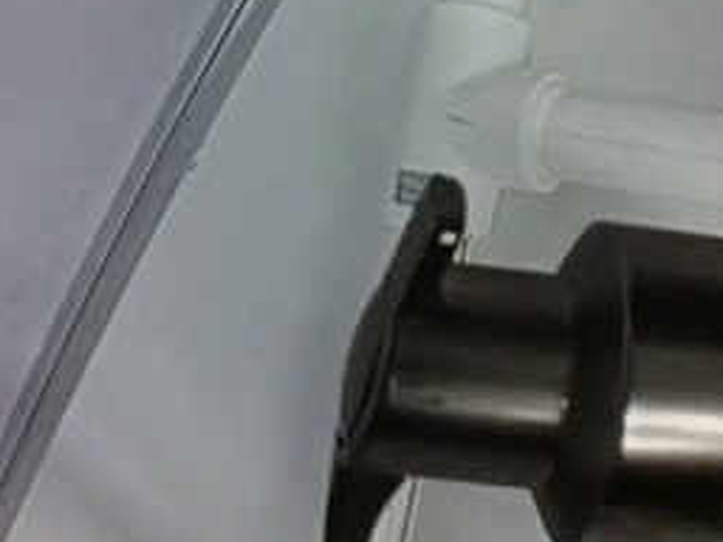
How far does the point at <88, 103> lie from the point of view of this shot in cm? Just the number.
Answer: 38.8
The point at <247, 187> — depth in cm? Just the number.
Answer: 35.4
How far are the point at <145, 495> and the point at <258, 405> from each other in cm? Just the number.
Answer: 7.3
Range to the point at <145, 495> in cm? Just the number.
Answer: 37.3
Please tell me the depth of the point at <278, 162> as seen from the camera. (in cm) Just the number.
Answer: 34.7
